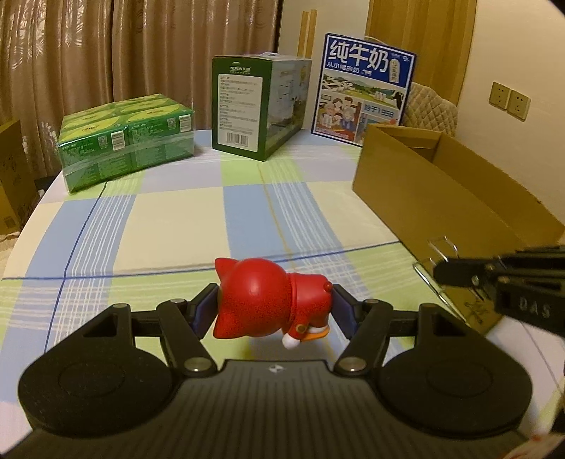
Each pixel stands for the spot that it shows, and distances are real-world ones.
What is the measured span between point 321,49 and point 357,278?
85.9 centimetres

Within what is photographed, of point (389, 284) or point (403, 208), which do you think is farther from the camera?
point (403, 208)

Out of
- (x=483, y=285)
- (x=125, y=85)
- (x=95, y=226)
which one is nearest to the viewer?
(x=483, y=285)

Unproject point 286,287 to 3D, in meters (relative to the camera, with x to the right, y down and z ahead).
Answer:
(0.005, 0.032, 0.133)

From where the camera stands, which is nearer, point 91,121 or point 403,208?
point 403,208

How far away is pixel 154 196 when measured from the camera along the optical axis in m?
0.385

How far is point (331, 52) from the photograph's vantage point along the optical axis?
527mm

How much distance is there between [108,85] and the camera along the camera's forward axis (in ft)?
3.378

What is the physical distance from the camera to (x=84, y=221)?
32.1cm

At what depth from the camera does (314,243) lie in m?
0.344

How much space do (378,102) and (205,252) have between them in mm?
529

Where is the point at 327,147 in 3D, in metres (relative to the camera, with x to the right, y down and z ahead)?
(0.124, -0.188, 0.612)

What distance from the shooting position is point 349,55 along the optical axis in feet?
1.689

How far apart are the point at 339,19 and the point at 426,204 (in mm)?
726

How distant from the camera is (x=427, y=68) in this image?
65.2cm

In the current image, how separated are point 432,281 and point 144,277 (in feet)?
1.177

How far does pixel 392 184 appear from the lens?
1.178 feet

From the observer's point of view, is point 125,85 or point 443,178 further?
point 125,85

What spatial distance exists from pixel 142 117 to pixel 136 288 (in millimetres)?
317

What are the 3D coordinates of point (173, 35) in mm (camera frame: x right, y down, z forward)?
(-530, -977, 1027)

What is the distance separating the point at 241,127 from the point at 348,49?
1.077ft

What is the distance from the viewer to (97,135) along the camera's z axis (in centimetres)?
34.7

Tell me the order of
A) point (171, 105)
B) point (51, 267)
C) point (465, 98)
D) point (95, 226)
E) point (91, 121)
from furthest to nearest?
1. point (465, 98)
2. point (171, 105)
3. point (91, 121)
4. point (95, 226)
5. point (51, 267)
